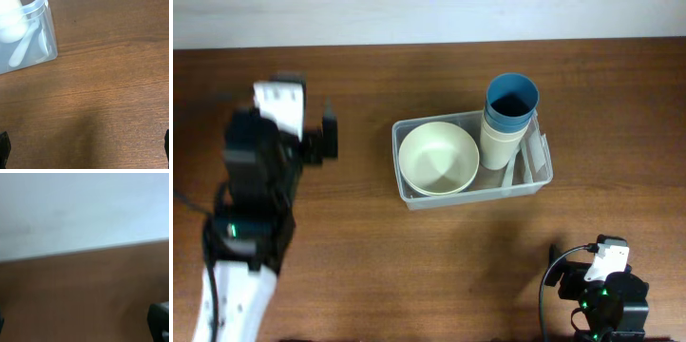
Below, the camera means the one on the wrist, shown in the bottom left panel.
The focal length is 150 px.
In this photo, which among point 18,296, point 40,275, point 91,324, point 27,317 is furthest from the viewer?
point 40,275

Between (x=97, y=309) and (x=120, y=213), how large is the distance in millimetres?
298

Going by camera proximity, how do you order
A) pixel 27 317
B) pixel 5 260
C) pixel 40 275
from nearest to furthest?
pixel 27 317, pixel 40 275, pixel 5 260

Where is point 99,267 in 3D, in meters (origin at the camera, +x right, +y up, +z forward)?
(0.051, -0.033, 0.524)

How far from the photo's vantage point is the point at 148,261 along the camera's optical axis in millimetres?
518

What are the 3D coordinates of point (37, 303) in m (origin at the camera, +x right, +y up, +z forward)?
(-0.145, -0.141, 0.460)

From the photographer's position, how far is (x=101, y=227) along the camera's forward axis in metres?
0.522

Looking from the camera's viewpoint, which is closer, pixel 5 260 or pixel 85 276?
pixel 85 276

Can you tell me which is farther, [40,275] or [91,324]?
[40,275]

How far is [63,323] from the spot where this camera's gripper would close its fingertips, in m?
0.352

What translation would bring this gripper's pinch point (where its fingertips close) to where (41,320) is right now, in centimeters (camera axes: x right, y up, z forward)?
(-11.5, -14.5, 32.8)

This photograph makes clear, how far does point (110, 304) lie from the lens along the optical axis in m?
0.433

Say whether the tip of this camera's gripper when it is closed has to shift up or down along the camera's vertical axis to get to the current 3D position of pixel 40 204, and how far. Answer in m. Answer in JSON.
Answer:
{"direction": "up", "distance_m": 0.190}

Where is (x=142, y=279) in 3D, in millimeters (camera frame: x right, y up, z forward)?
(177, -68, 473)

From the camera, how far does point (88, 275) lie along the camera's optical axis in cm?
50.9

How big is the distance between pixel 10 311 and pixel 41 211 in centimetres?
32.0

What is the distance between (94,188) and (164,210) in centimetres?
23.9

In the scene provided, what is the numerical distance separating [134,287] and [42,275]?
30.5cm

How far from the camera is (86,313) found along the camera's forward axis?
0.424m

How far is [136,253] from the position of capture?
54.5cm

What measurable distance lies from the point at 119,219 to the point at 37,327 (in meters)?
0.408

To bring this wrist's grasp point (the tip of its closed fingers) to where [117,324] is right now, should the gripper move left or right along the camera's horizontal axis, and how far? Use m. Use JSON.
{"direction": "right", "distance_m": 0.091}

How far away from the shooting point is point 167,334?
8.2 cm

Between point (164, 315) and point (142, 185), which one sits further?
point (142, 185)

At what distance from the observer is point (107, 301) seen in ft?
1.442

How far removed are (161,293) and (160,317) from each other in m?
0.400

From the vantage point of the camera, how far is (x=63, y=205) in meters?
0.449
